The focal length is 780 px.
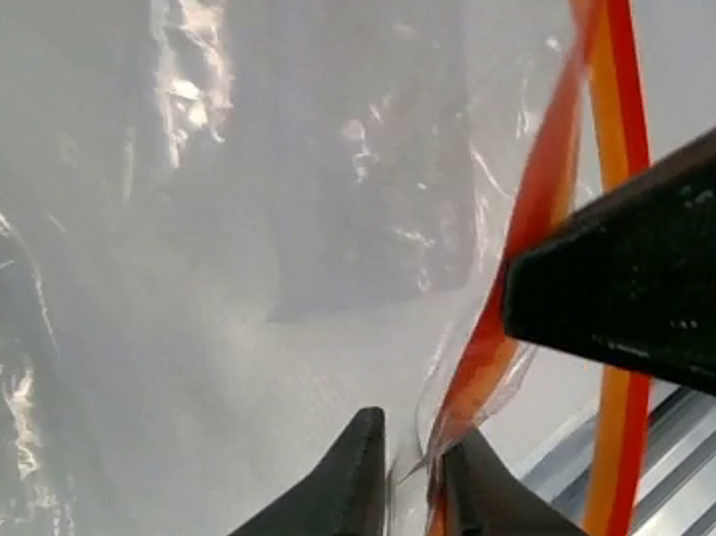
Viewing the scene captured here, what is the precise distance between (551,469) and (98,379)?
0.178m

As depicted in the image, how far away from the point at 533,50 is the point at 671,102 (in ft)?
0.234

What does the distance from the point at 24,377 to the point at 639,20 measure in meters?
0.269

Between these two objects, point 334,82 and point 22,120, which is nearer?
point 22,120

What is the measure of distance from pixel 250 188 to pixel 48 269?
67 millimetres

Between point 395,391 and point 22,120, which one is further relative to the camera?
point 395,391

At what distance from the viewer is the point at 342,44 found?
0.277m

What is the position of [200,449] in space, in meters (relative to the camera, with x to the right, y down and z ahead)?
(-0.052, 0.061, 0.260)

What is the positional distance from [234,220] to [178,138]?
31 mm

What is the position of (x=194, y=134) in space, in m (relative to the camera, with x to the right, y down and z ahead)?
(-0.052, -0.042, 0.260)

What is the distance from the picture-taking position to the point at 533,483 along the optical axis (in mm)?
308

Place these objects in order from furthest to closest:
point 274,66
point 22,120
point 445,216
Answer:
point 445,216 → point 274,66 → point 22,120

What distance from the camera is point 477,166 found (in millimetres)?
296

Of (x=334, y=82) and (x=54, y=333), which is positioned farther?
(x=334, y=82)

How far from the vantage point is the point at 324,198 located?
275 mm

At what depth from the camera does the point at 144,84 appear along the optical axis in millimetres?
255

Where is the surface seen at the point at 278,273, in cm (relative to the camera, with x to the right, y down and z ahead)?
(-2.7, 0.2, 26.9)

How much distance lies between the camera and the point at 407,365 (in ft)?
0.938

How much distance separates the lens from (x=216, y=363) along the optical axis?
0.262 metres

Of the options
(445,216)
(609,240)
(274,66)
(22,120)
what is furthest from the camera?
(445,216)

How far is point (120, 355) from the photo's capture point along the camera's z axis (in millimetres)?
251

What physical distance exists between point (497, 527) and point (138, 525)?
19.5 centimetres

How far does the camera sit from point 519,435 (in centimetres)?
30.4
